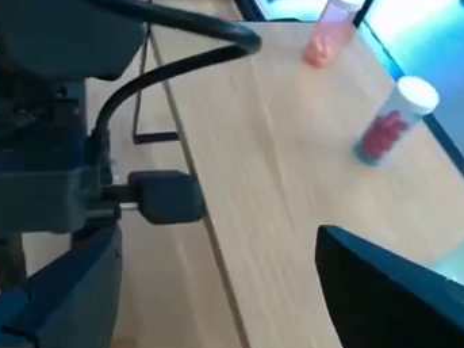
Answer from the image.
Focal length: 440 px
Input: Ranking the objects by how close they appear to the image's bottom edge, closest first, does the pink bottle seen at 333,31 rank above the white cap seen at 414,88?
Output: no
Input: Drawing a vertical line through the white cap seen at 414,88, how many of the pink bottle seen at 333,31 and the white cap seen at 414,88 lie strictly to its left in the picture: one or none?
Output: one
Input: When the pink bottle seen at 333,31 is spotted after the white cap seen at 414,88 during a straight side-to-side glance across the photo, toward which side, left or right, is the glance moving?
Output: left
